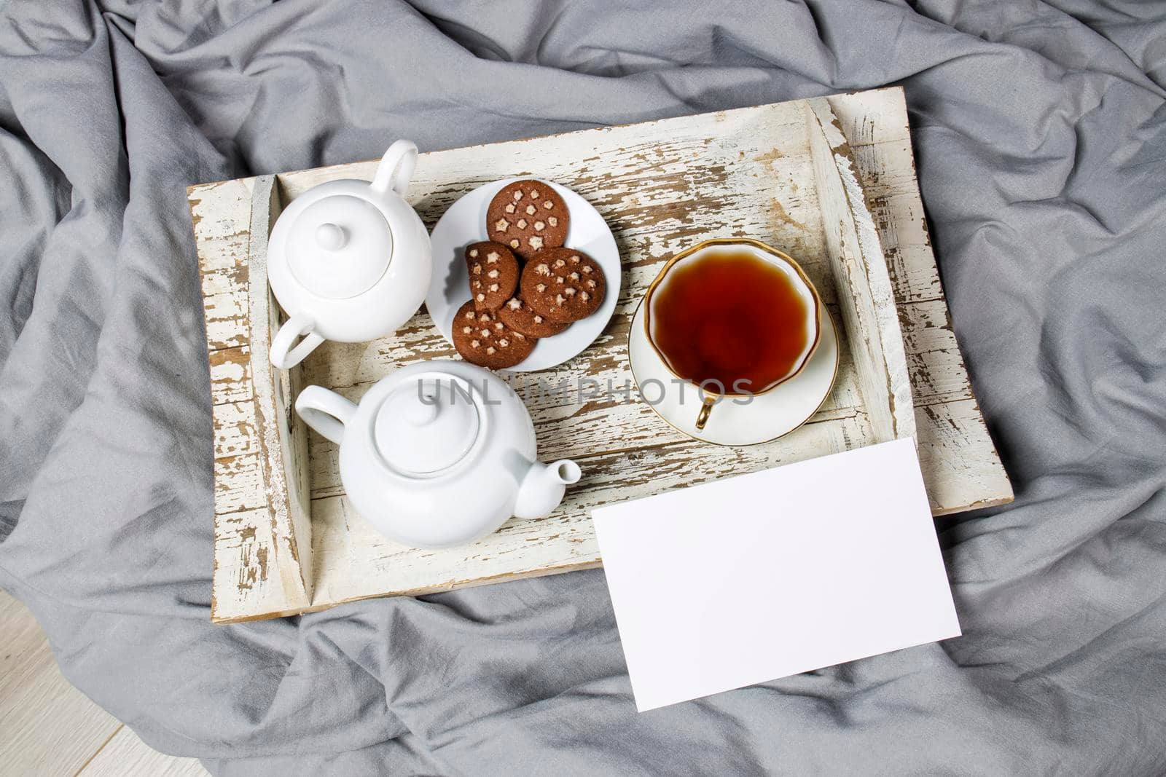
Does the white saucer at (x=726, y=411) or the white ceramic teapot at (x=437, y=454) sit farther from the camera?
The white saucer.
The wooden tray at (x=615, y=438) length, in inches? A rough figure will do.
20 in.
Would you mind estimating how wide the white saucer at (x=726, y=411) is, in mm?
129 mm.
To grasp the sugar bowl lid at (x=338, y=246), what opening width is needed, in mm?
66 mm.
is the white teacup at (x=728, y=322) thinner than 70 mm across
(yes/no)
No.
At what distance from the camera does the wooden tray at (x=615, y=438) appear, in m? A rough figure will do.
0.71 m.
